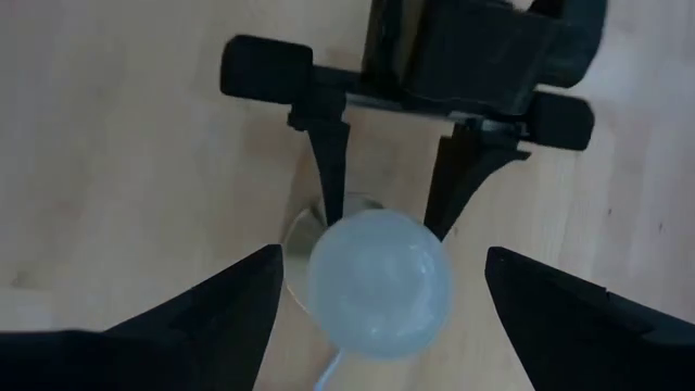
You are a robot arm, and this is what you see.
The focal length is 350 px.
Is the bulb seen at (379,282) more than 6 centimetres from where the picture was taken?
yes
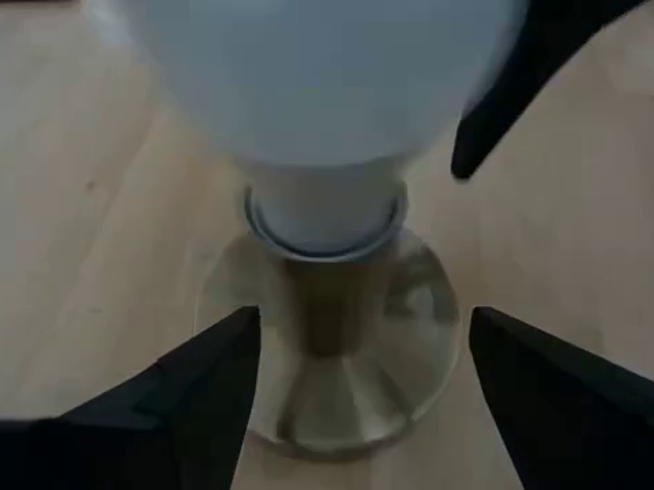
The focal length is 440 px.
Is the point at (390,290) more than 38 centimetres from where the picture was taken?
no
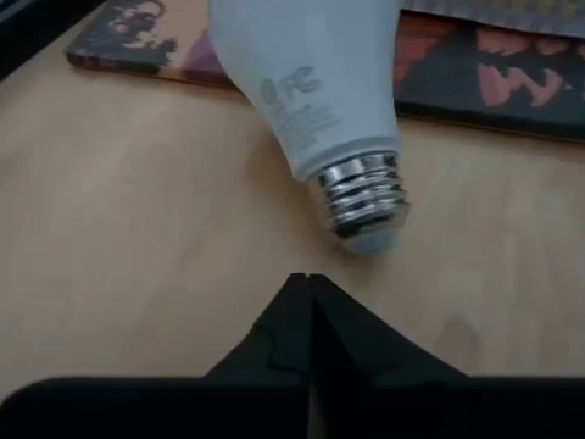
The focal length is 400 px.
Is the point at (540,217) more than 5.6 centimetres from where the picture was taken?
yes
